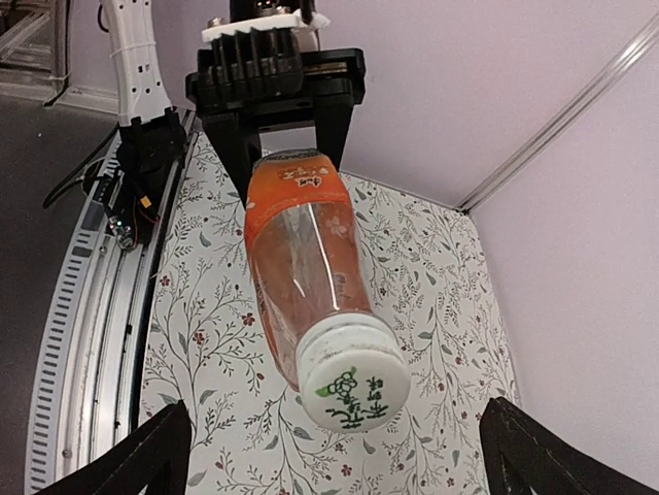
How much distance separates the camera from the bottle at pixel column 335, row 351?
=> Its depth is about 8.4 cm.
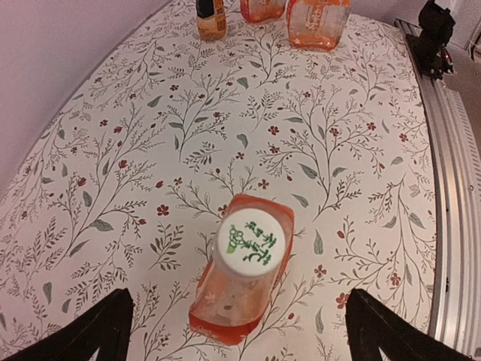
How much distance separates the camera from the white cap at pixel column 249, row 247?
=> Its depth is about 9.9 cm.
